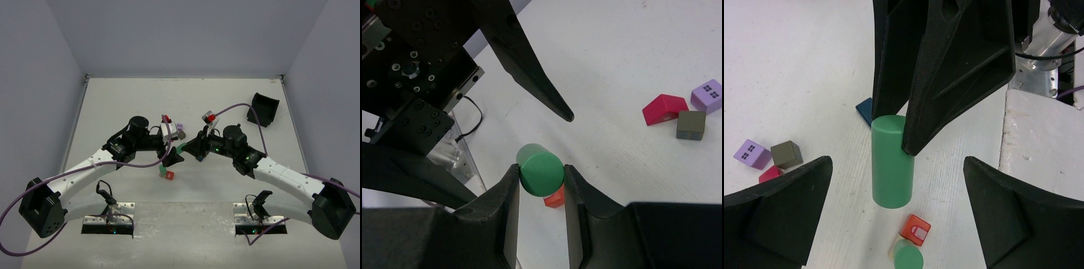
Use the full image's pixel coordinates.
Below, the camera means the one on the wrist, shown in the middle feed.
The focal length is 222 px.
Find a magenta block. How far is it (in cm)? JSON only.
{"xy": [664, 109], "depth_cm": 29.4}
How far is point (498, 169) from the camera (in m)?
0.422
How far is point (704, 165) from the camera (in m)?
0.272
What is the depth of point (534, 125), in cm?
42.2
